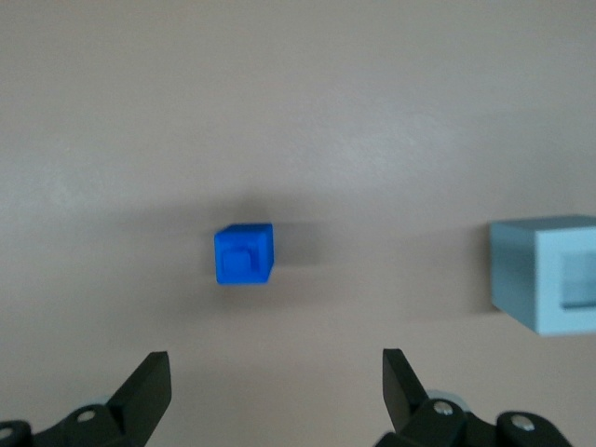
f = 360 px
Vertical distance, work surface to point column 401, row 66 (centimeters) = 0.0
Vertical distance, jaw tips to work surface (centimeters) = 22.2
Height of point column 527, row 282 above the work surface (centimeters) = 6.1
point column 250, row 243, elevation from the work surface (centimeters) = 6.7
